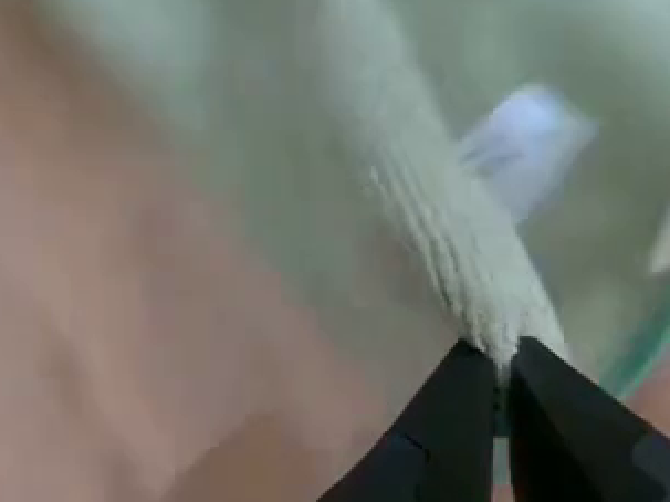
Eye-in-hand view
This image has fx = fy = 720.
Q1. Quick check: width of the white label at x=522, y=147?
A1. ~2.8 centimetres

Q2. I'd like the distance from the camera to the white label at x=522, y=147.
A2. ~18.0 centimetres

